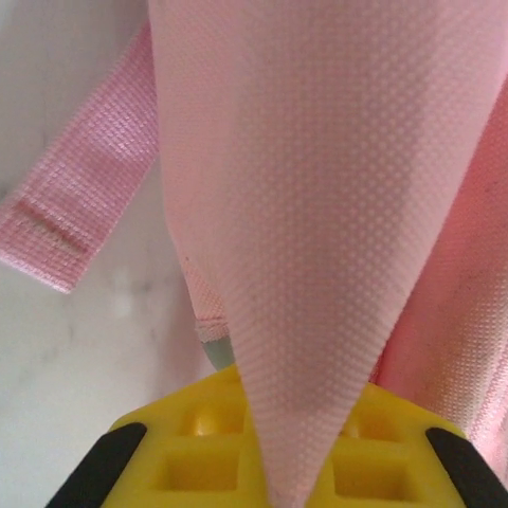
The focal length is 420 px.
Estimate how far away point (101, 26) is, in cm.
9.3
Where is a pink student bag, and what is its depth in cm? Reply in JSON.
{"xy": [389, 171], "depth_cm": 4.9}
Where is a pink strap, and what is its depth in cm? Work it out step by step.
Position in the image: (48, 230)
Edge pixels: (62, 135), (133, 194)
Size in pixels = sqrt((133 - 62)^2 + (194 - 135)^2) = 92 px
Actual size ≈ 2.0 cm
Depth = focal length * actual size / size in pixels = 420 * 2.0 / 92 = 9.1 cm
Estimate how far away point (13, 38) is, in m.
0.080
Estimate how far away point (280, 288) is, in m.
0.053
